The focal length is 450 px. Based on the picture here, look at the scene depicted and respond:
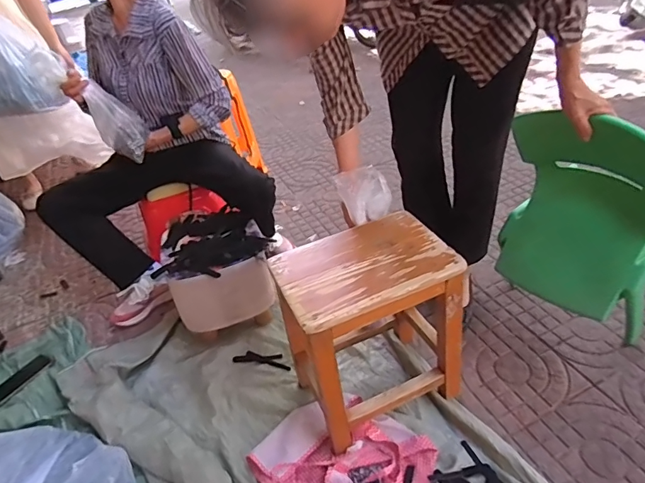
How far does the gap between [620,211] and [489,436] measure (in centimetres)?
52.0

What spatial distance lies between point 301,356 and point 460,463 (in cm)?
37.1

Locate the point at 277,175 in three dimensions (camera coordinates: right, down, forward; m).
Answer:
(-0.185, -0.273, 1.857)

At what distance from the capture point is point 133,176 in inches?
52.23

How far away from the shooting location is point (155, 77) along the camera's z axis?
3.873 ft

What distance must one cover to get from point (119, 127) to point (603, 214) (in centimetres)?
113.0

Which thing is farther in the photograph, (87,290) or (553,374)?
(87,290)

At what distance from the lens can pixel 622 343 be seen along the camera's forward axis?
105.5 centimetres

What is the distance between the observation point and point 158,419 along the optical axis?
98.9 cm

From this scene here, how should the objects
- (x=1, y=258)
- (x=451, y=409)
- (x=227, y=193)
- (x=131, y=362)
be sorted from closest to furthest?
(x=451, y=409) < (x=131, y=362) < (x=227, y=193) < (x=1, y=258)

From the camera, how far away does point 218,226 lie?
1.235 metres

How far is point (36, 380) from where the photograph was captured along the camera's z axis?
1.115 meters

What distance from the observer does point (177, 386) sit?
1071 millimetres

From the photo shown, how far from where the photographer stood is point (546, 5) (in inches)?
27.52

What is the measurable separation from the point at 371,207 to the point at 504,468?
560mm

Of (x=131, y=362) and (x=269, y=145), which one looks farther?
(x=269, y=145)

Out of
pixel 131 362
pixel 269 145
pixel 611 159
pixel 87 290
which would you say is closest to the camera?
pixel 611 159

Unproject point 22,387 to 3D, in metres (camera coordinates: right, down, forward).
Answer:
(-0.741, 0.360, 1.115)

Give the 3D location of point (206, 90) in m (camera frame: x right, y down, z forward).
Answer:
(-0.312, -0.406, 1.212)

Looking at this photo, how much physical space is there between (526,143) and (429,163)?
23.5cm

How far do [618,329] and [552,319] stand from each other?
0.146 metres

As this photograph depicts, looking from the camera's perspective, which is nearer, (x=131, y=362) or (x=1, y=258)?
(x=131, y=362)

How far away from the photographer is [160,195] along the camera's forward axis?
4.444 feet
